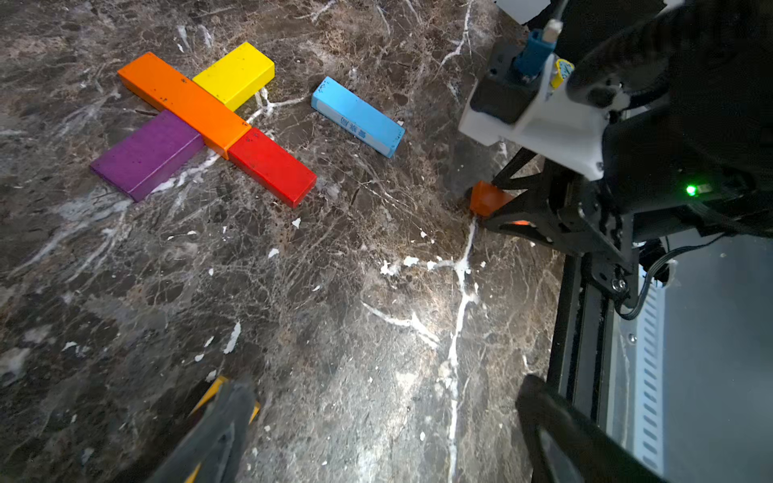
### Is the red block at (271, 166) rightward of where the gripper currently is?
No

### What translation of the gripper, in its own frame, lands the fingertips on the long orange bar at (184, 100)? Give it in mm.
Left 144 mm, up 80 mm, forward 157 mm

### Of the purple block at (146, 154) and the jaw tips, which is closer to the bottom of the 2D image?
The jaw tips

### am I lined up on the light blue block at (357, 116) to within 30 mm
No

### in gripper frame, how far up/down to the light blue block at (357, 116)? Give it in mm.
Up 65 mm

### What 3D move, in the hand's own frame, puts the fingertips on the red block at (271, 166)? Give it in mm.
Left 82 mm, up 37 mm, forward 144 mm

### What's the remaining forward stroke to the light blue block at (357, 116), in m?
0.205 m

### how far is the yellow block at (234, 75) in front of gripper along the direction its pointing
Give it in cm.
18.8 cm

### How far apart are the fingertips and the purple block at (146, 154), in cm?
20.3 cm

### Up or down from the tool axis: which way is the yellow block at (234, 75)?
Up

